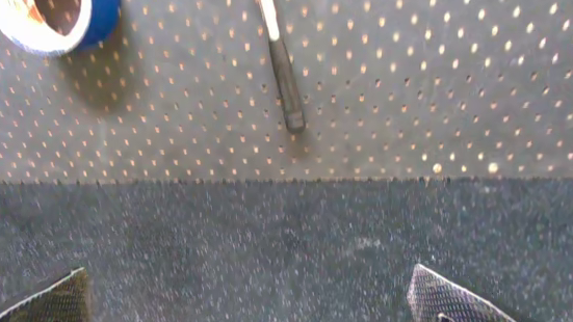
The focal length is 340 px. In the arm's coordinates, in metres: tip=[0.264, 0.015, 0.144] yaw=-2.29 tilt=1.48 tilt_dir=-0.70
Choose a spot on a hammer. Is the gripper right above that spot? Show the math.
Hammer: at (277, 54)
Where the gripper would land: below the picture
Offset right in the picture ≈ 0.016 m
Offset up in the picture ≈ 0.241 m
Picture right, in the arm's axes = (cos(yaw), sin(yaw)) = (cos(-2.29), sin(-2.29)) = (-0.659, -0.752)
Picture up, in the arm's axes = (-sin(yaw), cos(yaw)) = (0.752, -0.659)
Move = offset right · picture right + offset up · picture up = 0.016 · (-0.659, -0.752) + 0.241 · (0.752, -0.659) = (0.171, -0.171) m
New position = tip + move = (0.264, 0.015) + (0.171, -0.171) = (0.435, -0.156) m
Length of the move = √(0.171² + (-0.171)²) = 0.242 m
Lined up (within 0.02 m)? 0.242 ≥ 0.02, so no
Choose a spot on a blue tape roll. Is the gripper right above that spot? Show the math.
Blue tape roll: at (52, 7)
Where the gripper would land: below the picture
Offset right in the picture ≈ -0.189 m
Offset up in the picture ≈ 0.273 m
Picture right, in the arm's axes = (cos(yaw), sin(yaw)) = (cos(-2.29), sin(-2.29)) = (-0.659, -0.752)
Picture up, in the arm's axes = (-sin(yaw), cos(yaw)) = (0.752, -0.659)
Move = offset right · picture right + offset up · picture up = -0.189 · (-0.659, -0.752) + 0.273 · (0.752, -0.659) = (0.330, -0.038) m
New position = tip + move = (0.264, 0.015) + (0.330, -0.038) = (0.594, -0.023) m
Length of the move = √(0.330² + (-0.038)²) = 0.332 m
Lined up (within 0.02 m)? 0.332 ≥ 0.02, so no
